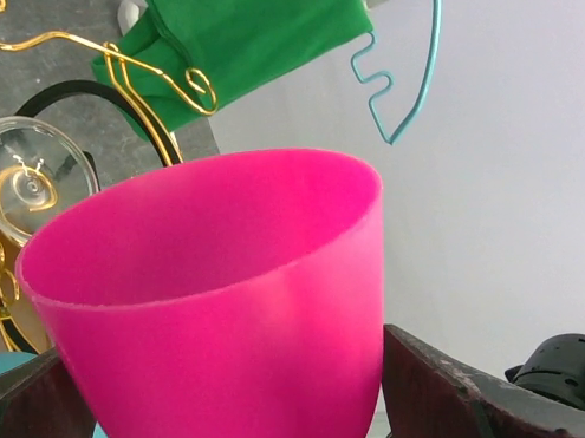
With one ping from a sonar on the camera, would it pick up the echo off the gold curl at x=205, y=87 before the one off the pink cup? No
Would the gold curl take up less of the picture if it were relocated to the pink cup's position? No
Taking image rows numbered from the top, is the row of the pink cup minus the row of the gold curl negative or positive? Positive
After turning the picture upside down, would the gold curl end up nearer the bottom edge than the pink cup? Yes
